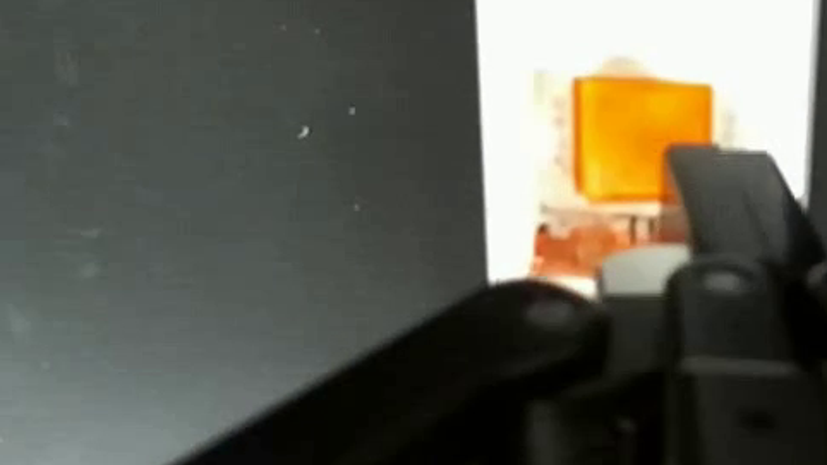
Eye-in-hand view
[request] Can you estimate how wide the lit-looking yellow-orange switch actually is? Use centimeters.
[reply] 2.0
[request] How far is the lit-looking yellow-orange switch from me, looking through this camera? Use centimeters.
[reply] 18.7
